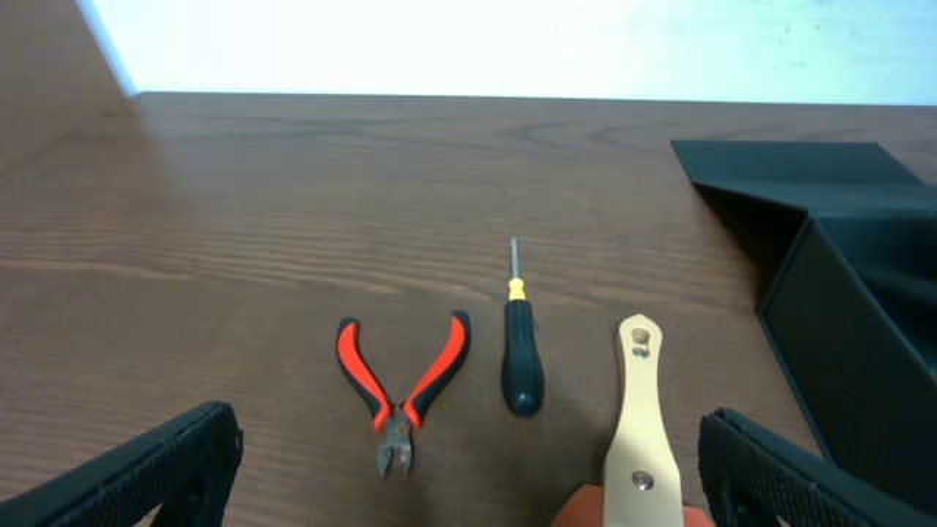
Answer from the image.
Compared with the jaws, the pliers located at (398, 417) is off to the left.
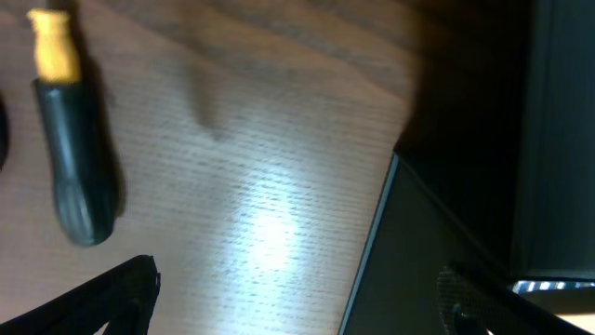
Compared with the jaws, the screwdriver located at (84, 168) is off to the left.
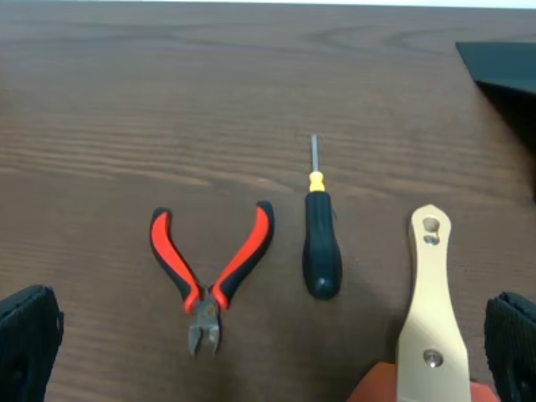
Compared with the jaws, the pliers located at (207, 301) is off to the left.
